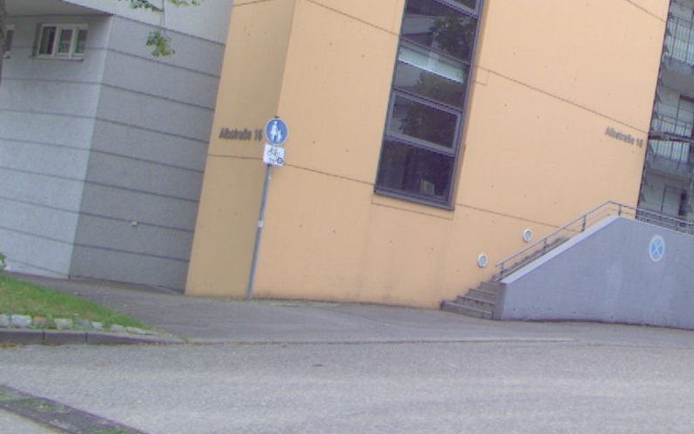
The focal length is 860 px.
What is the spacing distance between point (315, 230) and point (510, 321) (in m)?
3.94

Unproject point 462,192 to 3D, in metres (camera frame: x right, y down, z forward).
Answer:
(2.32, -0.48, 17.31)

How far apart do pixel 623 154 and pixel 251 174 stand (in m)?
9.50

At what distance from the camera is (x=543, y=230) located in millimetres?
18673

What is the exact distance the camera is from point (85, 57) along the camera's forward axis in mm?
18216

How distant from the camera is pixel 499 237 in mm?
17938

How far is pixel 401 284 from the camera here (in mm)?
16599

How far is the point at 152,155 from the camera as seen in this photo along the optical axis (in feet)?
58.8

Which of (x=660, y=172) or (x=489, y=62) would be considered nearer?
(x=489, y=62)

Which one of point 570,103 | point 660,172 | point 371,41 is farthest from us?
point 660,172

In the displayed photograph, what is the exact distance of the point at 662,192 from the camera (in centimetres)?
2502

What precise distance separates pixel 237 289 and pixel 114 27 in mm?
5789

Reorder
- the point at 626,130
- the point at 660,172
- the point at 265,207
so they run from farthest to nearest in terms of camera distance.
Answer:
the point at 660,172
the point at 626,130
the point at 265,207

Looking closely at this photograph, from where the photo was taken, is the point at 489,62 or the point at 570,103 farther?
the point at 570,103

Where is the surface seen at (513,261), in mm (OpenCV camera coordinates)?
(3545, 916, 18202)

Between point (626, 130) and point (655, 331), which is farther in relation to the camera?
point (626, 130)

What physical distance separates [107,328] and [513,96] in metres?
11.0

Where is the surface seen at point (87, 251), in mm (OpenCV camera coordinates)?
(-4794, 653, 17632)

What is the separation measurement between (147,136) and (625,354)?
33.6ft

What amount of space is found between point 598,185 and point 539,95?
279 centimetres

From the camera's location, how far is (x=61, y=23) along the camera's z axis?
18698mm

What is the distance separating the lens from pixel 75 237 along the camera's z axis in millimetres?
17567

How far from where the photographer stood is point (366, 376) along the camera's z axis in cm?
850
